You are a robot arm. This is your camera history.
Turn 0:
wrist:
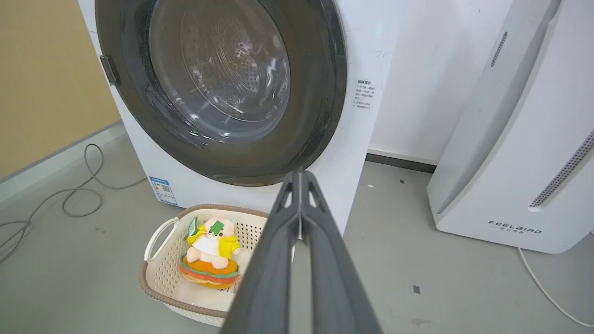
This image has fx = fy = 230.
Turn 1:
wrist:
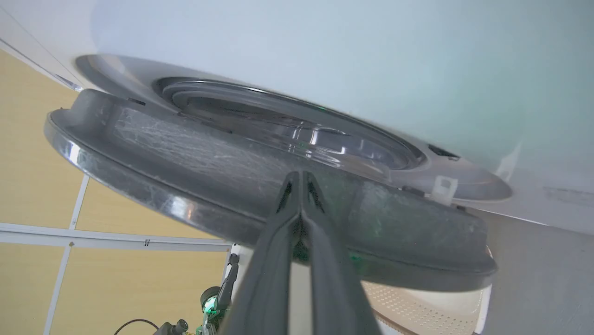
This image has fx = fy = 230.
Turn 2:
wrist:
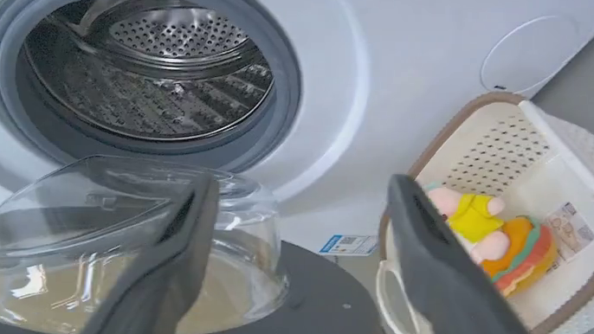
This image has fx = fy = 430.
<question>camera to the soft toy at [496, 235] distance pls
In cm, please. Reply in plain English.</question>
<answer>The estimated depth of the soft toy at [496, 235] from the camera is 49.5cm.</answer>
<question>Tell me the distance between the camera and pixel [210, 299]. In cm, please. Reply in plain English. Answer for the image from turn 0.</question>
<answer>Along the camera's viewing axis, pixel [210, 299] is 53.7cm out.</answer>
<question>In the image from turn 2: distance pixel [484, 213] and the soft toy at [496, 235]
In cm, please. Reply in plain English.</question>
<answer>In the real scene, pixel [484, 213] and the soft toy at [496, 235] are separated by 3.0cm, point to point.</answer>
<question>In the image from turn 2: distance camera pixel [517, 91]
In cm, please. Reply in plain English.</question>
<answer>Looking through the camera, pixel [517, 91] is about 51.7cm away.</answer>
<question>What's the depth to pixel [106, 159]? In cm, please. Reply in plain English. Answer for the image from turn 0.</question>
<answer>The camera depth at pixel [106, 159] is 98.2cm.</answer>
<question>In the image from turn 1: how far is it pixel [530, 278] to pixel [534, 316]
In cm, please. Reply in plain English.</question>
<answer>The straight-line distance between pixel [530, 278] and pixel [534, 316] is 7.0cm.</answer>
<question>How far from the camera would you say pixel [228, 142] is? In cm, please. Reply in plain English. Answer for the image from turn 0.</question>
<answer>As far as I can tell, pixel [228, 142] is 51.7cm from the camera.</answer>
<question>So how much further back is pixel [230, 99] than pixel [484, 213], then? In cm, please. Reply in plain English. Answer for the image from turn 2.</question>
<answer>Measured from the camera, pixel [230, 99] sits behind pixel [484, 213] by 32.7cm.</answer>
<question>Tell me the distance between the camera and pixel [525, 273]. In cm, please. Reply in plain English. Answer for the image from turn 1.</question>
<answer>The distance from the camera to pixel [525, 273] is 42.5cm.</answer>
